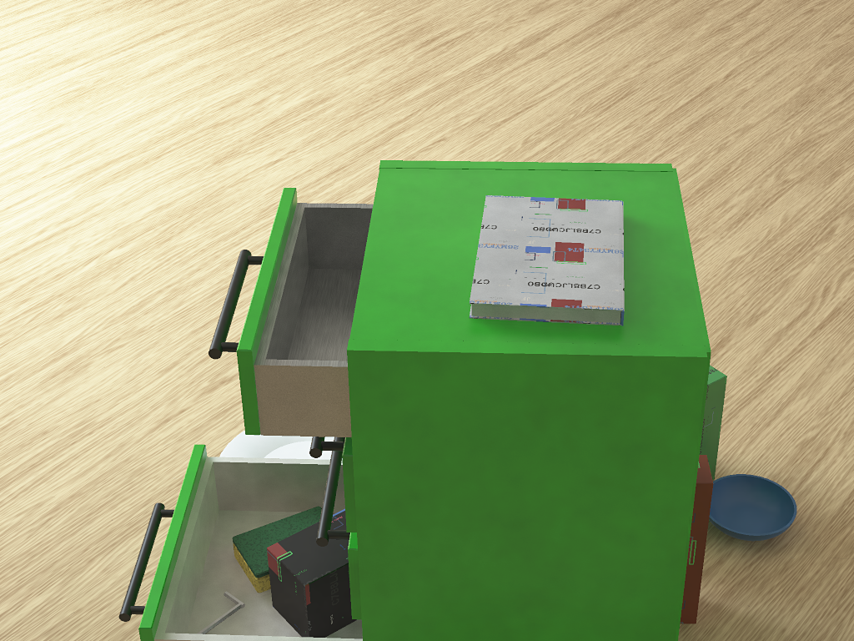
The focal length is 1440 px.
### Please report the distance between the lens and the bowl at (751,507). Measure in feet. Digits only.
5.6

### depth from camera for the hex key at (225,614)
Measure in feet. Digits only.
4.6

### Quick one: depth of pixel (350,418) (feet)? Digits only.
3.6

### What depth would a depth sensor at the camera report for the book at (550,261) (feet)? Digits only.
3.8

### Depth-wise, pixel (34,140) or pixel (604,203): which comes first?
pixel (604,203)

